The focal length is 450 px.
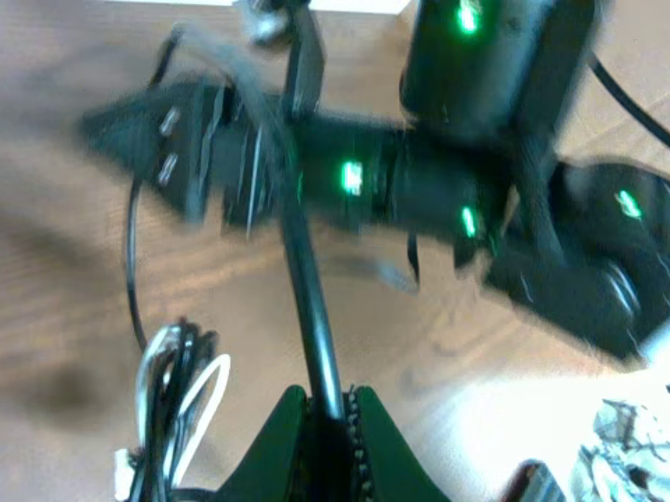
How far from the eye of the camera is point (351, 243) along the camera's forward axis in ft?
1.883

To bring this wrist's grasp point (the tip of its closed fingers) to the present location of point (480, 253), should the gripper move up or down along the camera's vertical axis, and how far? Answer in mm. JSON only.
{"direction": "up", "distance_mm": 33}

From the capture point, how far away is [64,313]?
355 millimetres

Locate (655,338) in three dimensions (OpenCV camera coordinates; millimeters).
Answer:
(122, 33, 172)

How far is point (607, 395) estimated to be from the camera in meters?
0.807

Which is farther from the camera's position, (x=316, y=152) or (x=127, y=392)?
(x=127, y=392)

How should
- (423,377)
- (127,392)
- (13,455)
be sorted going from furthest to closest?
(423,377) → (127,392) → (13,455)

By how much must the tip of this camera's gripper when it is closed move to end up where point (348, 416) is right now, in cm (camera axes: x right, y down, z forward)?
(0.4, -0.3, -1.1)

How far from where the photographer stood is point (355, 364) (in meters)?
0.502

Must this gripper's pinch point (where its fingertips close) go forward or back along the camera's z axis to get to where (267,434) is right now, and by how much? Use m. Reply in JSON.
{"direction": "back", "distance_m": 0.024}

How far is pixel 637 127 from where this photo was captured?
0.714m

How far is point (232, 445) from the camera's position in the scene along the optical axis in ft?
1.282

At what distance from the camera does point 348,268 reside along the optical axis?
1.814ft

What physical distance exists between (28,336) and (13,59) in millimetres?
261

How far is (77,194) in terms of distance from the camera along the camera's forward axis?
1.302 ft

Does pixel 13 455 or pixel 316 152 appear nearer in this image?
pixel 316 152

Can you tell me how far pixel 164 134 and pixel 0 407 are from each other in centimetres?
25.5

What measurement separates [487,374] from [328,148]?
520mm

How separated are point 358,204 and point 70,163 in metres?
0.322

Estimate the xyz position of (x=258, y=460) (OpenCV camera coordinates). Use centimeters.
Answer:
(-1.1, 3.0, 6.4)

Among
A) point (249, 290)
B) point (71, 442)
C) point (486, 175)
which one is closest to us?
point (486, 175)

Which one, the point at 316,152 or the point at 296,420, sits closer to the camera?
the point at 296,420

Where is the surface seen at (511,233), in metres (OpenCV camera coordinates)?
(0.071, -0.007, 0.183)

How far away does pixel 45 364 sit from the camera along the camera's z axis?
0.334m

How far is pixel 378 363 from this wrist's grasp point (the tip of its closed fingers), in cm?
44.2

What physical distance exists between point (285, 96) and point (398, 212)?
0.076 m

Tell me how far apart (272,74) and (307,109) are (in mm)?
434
